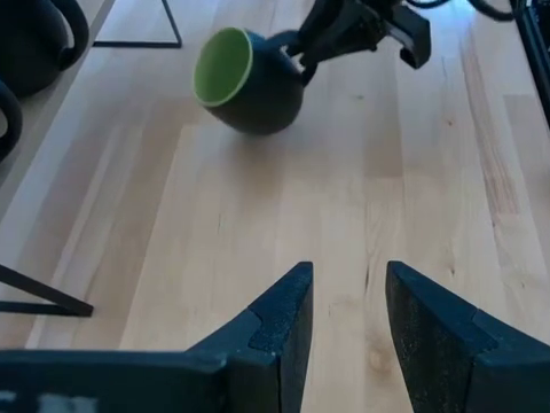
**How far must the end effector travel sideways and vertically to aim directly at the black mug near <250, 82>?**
71 millimetres left / 50 millimetres up

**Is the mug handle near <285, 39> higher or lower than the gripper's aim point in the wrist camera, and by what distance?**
90 millimetres up

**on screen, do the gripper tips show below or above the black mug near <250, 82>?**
Below

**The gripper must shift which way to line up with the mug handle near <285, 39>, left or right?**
Left

